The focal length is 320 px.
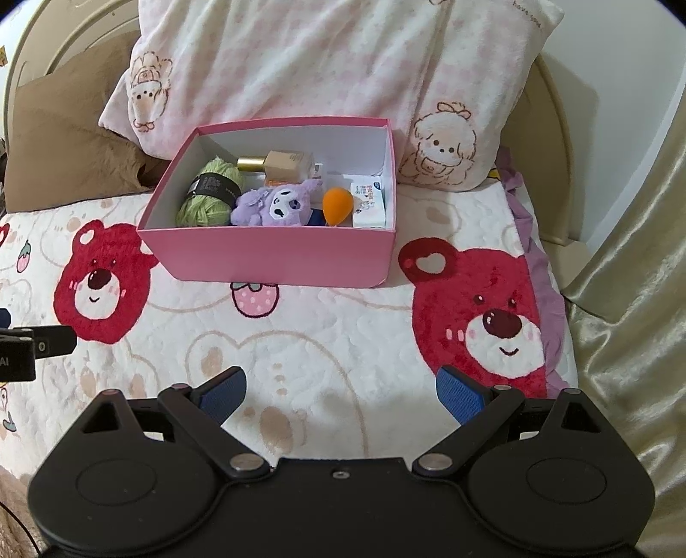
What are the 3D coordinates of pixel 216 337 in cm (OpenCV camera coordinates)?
(-14.5, 4.8, 35.4)

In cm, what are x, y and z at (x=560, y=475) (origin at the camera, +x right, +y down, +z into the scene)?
(4.3, 3.5, 4.4)

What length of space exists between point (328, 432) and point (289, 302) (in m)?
0.156

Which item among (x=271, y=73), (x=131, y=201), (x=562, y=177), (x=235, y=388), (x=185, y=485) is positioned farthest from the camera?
(x=562, y=177)

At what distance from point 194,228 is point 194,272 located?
96 millimetres

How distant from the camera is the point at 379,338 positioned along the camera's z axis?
13.74 inches

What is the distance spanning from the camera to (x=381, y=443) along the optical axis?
29.0cm

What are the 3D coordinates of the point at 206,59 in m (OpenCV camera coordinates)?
(-0.193, -0.344, 0.339)

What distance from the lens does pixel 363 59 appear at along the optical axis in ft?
1.116

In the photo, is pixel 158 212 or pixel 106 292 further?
pixel 106 292

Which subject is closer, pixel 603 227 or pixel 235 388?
pixel 235 388

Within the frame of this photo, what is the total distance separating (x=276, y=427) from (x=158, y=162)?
0.488 metres

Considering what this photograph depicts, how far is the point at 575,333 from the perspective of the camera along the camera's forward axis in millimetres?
552

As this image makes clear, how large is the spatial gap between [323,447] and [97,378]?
0.992ft

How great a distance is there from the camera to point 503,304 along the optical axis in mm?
353

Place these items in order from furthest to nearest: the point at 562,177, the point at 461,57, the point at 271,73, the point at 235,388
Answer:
1. the point at 562,177
2. the point at 271,73
3. the point at 461,57
4. the point at 235,388

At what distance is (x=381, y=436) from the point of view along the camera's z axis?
294mm

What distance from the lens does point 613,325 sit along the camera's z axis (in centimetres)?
50.1

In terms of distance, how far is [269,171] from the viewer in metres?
0.410

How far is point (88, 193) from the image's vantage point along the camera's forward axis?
1.507ft

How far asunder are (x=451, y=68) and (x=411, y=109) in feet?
0.279

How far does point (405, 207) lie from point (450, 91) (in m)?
0.184

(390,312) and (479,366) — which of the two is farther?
(390,312)
